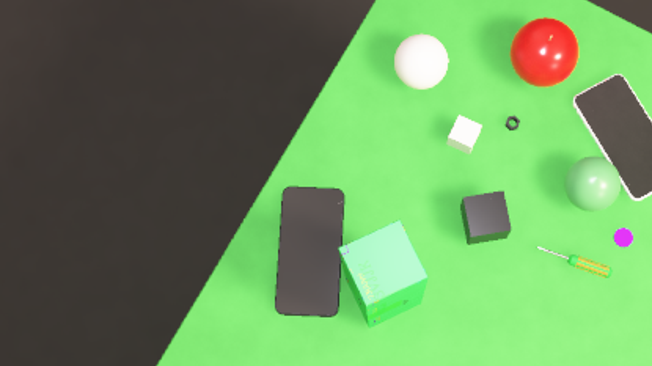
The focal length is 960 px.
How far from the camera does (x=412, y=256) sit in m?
0.964

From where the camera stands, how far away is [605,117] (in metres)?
1.188

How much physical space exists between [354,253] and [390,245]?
0.123ft

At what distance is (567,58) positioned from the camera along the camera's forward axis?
1.148m

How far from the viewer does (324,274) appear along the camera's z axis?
1.157 meters

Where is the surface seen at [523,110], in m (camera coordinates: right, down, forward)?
(0.249, -0.091, 1.204)

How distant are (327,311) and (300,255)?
0.077 meters

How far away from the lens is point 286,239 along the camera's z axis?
1.171 metres

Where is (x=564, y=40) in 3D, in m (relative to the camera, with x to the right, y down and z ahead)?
(0.285, -0.170, 1.147)

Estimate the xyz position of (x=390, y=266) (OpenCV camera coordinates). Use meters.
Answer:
(0.065, 0.084, 0.963)

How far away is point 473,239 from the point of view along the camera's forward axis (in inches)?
44.70

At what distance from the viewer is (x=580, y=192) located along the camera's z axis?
111.7 centimetres

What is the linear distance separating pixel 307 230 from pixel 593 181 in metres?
0.346

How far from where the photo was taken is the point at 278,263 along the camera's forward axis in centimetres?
116.4

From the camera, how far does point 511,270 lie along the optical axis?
1.153m
